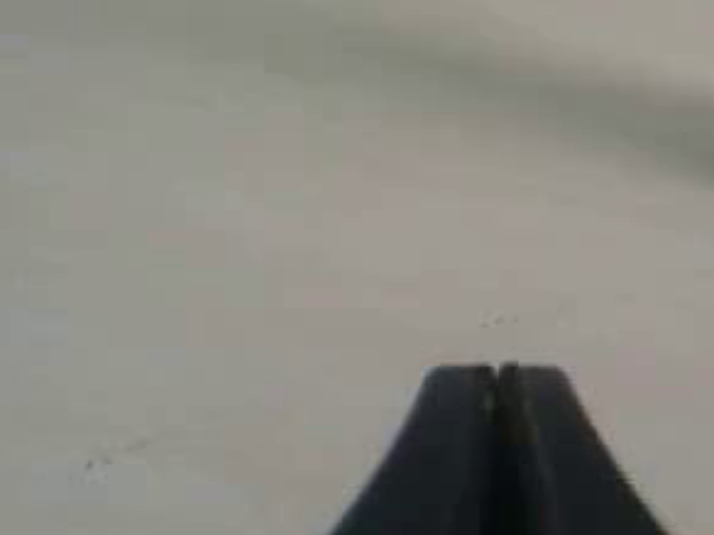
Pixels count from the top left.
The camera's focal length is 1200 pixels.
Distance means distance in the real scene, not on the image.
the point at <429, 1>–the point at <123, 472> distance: 0.277 meters
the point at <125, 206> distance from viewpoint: 0.407 meters
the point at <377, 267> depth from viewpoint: 0.393 meters
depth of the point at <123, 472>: 0.329 meters
